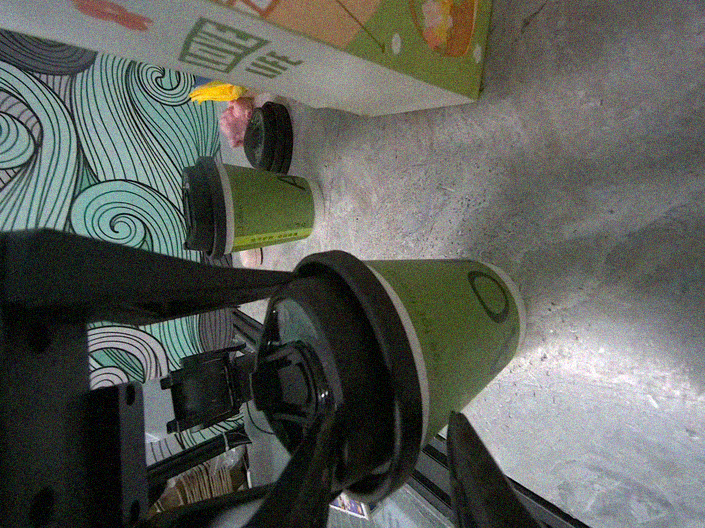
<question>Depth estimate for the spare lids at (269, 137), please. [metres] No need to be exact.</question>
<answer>Maybe 0.38 m.</answer>
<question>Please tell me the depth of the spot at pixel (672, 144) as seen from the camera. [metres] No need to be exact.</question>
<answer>0.10 m.</answer>
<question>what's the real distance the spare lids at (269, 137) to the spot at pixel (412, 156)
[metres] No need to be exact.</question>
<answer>About 0.23 m, straight-line.</answer>
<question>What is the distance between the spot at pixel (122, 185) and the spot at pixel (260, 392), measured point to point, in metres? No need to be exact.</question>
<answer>Roughly 0.69 m in a straight line.</answer>
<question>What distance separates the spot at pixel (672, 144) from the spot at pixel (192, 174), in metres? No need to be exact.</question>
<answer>About 0.31 m, straight-line.</answer>
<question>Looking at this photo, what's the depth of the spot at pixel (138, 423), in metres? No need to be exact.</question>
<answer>The spot at pixel (138, 423) sits about 0.14 m away.</answer>
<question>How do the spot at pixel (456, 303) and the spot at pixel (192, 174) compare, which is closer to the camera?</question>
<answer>The spot at pixel (456, 303), I think.</answer>
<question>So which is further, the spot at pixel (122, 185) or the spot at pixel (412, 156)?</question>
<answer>The spot at pixel (122, 185) is further.</answer>
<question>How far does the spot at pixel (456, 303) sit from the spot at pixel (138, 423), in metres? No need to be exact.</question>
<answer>I'd say 0.14 m.</answer>
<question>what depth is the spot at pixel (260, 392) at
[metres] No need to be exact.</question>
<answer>Approximately 0.13 m.</answer>
